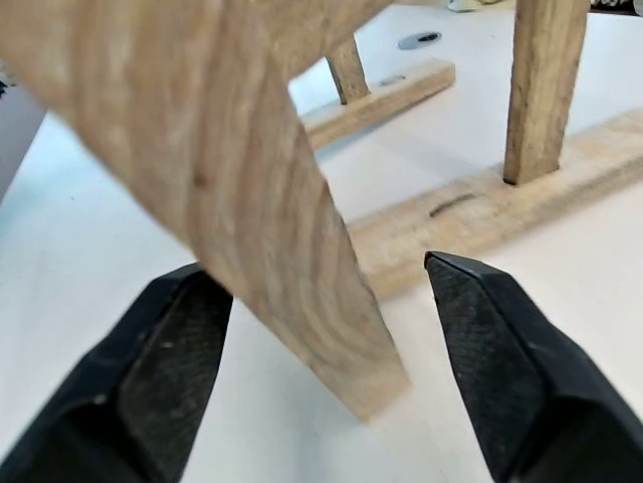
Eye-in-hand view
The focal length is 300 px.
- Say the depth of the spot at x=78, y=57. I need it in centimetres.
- Roughly 4.4 centimetres.
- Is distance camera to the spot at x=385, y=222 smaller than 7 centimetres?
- no
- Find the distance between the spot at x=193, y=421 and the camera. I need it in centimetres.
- It's 6.8 centimetres away.
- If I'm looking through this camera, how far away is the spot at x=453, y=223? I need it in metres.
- It's about 0.160 metres away.
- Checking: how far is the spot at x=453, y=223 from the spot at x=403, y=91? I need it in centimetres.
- Estimated: 18.1 centimetres.
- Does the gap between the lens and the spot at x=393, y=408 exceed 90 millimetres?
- yes
